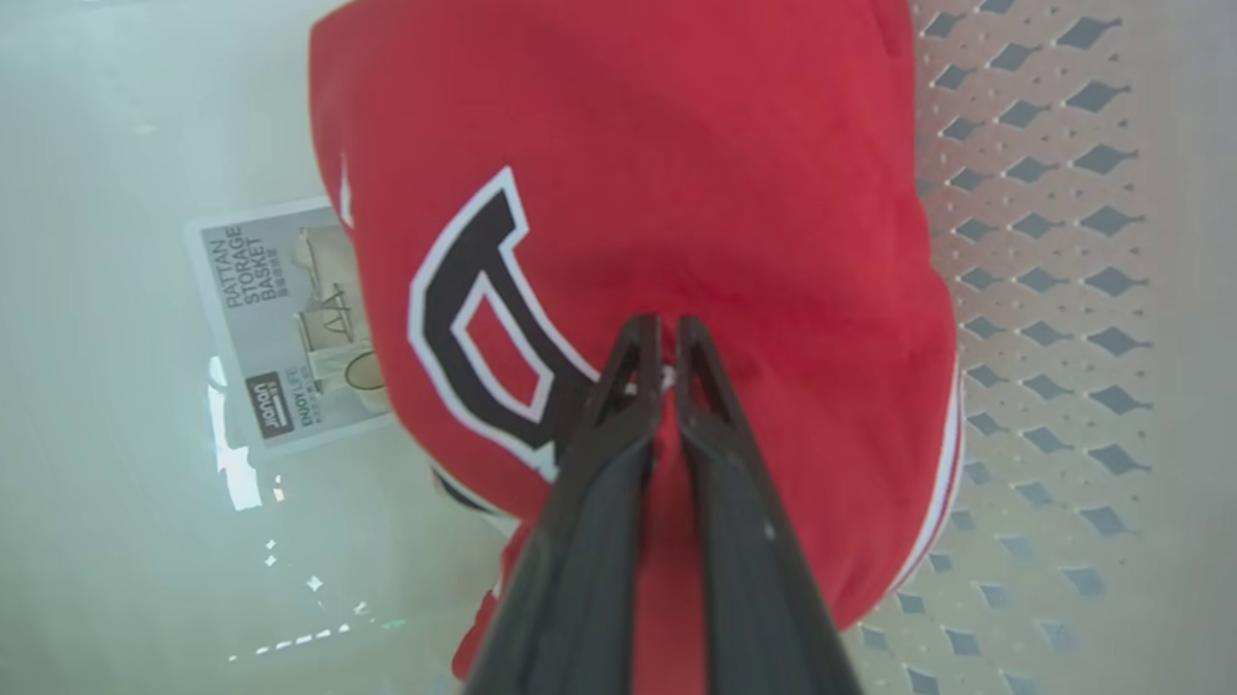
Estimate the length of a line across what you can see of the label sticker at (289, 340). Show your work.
Actual span ≈ 6.1 cm
Edge pixels: (259, 213), (312, 438)
Span in the image = √((312 − 259)² + (438 − 213)²) = 231 px
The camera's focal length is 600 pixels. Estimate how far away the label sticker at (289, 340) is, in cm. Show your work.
Depth = focal length × actual span ÷ span in the image = 600 × 6.1 ÷ 231 = 15.8 cm
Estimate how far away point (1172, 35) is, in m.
0.100
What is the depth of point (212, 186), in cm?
14.8
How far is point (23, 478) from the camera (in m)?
0.136
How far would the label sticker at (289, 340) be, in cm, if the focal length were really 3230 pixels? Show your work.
Depth = focal length × actual span ÷ span in the image = 3230 × 6.1 ÷ 231 = 85.3 cm
